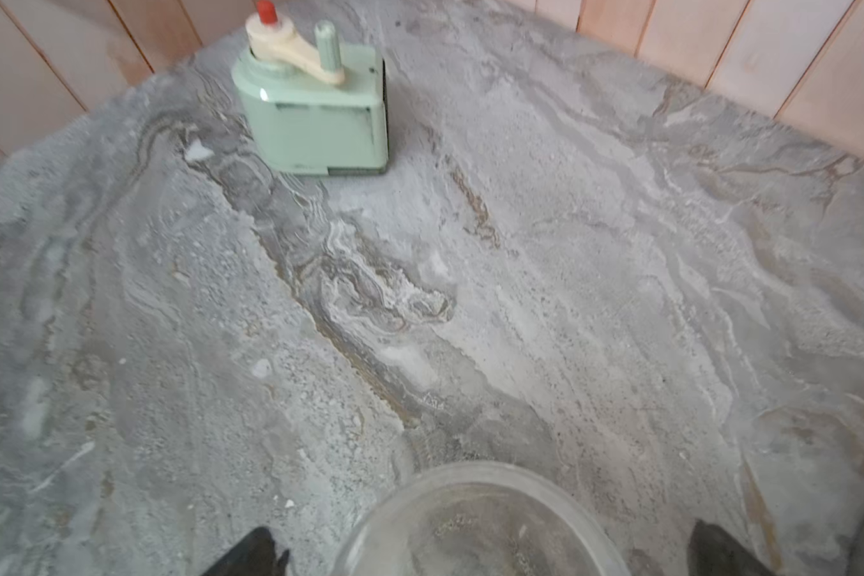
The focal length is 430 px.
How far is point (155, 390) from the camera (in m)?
0.226
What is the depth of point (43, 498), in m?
0.201
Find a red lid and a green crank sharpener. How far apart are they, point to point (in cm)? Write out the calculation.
Red lid: pixel (265, 11), depth ≈ 23.1 cm
Green crank sharpener: pixel (311, 91), depth ≈ 24.5 cm
Gap across the image ≈ 3.9 cm
Depth gap = 24.5 - 23.1 = 1.4 cm
Distance = sqrt(gap across the image^2 + depth gap^2) = sqrt(3.9^2 + 1.4^2) = 4.1 cm
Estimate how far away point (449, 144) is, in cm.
31.9
